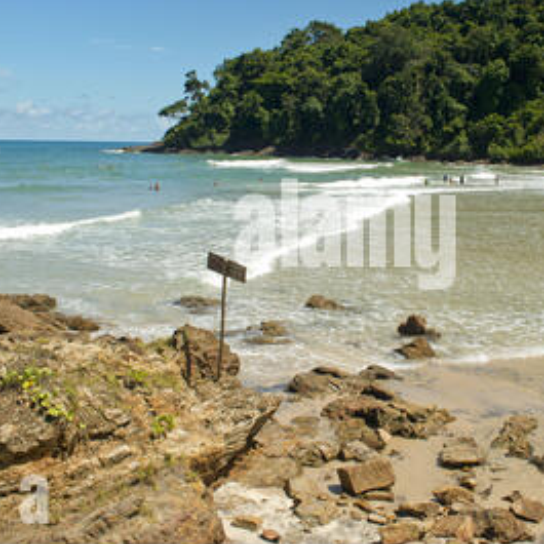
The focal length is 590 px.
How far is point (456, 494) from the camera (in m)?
5.600
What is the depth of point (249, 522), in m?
5.004
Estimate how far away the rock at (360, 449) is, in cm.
653.9
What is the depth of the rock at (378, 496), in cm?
560.5
